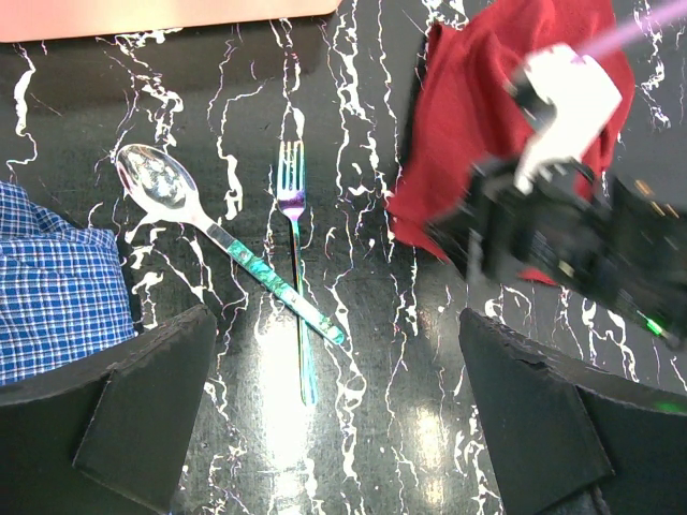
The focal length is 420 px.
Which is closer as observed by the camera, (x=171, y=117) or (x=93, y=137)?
(x=93, y=137)

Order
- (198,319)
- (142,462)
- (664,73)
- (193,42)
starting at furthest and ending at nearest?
1. (664,73)
2. (193,42)
3. (198,319)
4. (142,462)

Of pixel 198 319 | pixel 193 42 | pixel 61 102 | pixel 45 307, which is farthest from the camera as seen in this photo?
pixel 193 42

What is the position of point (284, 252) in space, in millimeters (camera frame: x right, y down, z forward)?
(-49, -7, 340)

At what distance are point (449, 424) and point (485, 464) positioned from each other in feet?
0.180

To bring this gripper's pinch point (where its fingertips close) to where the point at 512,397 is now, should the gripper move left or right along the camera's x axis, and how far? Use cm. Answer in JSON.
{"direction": "right", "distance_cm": 4.4}

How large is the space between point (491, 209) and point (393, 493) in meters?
0.246

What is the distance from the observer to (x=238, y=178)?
33.4 cm

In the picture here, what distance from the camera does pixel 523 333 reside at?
0.417 metres

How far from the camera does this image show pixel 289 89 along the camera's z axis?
1.179ft

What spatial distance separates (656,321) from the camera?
0.222 metres

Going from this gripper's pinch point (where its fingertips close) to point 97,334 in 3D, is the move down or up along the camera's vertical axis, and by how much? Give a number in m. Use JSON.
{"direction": "down", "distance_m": 0.024}

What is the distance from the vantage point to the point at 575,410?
0.256 feet

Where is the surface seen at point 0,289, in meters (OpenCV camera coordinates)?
(-0.170, 0.014, 0.204)

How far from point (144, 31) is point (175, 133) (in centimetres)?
8.4

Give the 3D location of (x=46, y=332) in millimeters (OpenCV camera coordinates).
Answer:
(-159, 38, 220)

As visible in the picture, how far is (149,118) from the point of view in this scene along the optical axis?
12.41 inches

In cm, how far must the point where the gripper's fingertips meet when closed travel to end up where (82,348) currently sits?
17.3

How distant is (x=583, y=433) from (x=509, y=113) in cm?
37.7

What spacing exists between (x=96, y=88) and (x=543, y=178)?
0.320m

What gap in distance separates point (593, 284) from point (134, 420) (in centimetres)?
24.7

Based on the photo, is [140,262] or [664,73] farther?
[664,73]

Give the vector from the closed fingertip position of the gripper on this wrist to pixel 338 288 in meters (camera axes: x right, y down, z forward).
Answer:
(-0.004, 0.003, 0.204)

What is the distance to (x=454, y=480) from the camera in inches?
14.56

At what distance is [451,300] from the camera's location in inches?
15.42

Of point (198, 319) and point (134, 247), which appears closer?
point (198, 319)

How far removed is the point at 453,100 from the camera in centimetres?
41.3
